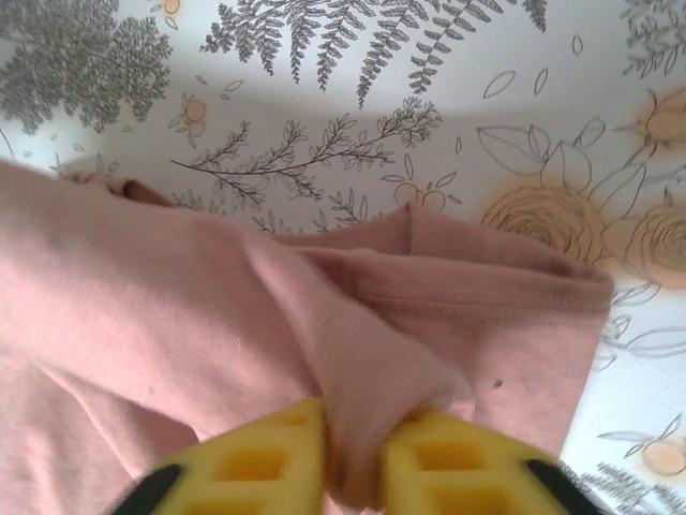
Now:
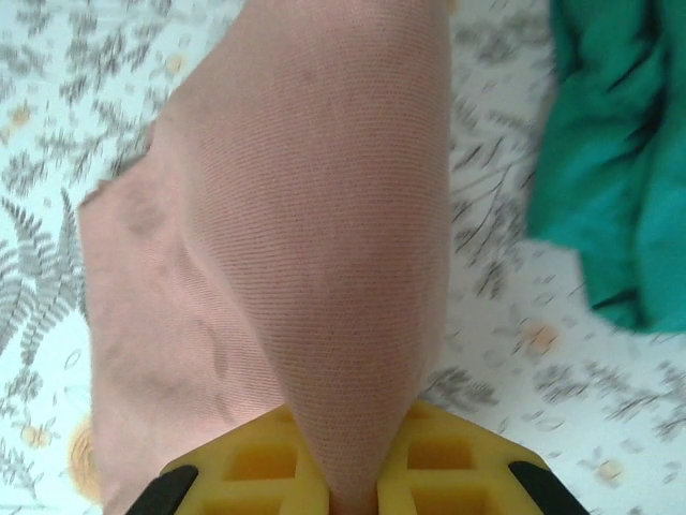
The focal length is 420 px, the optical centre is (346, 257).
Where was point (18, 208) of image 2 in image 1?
out of view
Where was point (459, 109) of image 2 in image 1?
out of view
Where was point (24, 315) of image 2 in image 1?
[422, 17]
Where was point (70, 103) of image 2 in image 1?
out of view
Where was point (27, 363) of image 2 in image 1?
[418, 88]
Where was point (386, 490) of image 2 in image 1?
on the gripper
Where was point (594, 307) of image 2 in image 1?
out of view
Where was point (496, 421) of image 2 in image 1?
out of view
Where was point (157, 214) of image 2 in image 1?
out of view
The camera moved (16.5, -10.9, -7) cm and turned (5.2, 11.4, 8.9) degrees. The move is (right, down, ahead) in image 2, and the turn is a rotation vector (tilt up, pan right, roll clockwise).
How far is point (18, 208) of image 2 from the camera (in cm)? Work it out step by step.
In image 1: out of view, so can't triangulate
Estimated depth: about 23.6 cm
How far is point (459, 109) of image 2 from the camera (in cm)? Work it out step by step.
In image 1: out of view, so can't triangulate
Estimated depth: about 20.4 cm
